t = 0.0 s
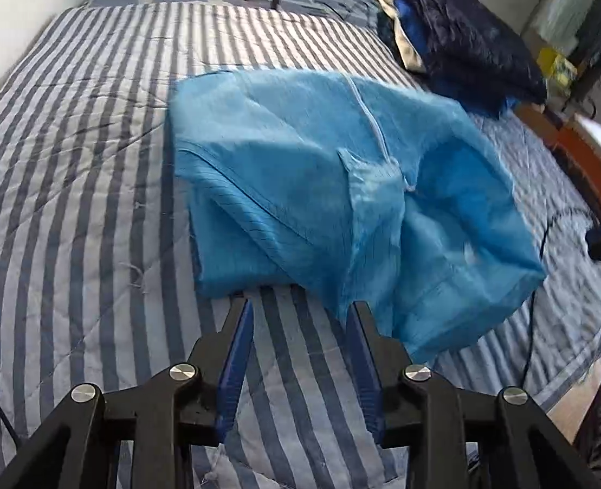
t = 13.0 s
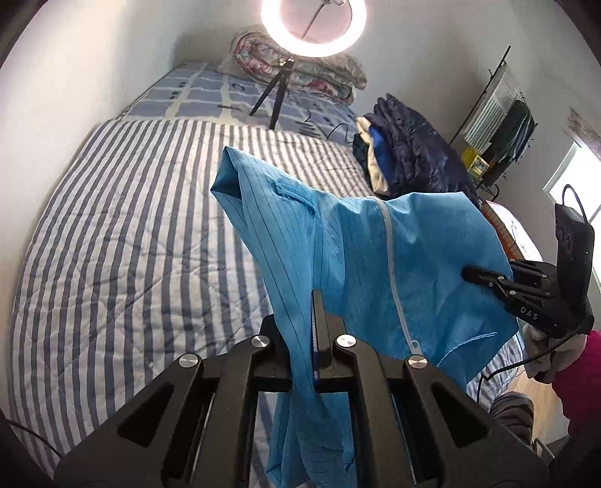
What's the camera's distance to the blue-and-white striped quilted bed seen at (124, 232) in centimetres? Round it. 23 centimetres
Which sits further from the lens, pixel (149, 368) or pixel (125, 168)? pixel (125, 168)
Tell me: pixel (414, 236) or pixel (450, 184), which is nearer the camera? pixel (414, 236)
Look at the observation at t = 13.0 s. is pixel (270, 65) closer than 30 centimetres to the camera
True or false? false
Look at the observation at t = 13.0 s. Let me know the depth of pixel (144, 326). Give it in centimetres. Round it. 18 centimetres
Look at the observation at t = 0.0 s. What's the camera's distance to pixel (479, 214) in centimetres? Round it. 25 centimetres
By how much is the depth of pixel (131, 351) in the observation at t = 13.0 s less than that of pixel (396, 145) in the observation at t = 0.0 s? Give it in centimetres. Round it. 14 centimetres
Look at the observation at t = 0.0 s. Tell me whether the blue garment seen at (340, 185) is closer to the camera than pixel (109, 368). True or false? false
